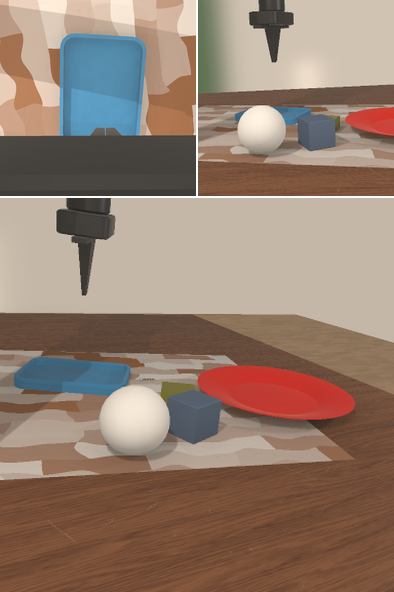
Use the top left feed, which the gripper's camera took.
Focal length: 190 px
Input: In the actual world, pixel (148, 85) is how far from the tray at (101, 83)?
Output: approx. 0.064 metres
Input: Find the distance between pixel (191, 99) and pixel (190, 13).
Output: approx. 0.113 metres
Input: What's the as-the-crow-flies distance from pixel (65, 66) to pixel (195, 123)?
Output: approx. 0.197 metres
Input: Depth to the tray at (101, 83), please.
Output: approx. 0.253 metres
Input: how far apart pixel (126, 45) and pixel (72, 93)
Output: approx. 0.093 metres
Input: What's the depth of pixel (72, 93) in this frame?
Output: approx. 0.254 metres
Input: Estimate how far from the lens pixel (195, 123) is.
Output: approx. 0.271 metres
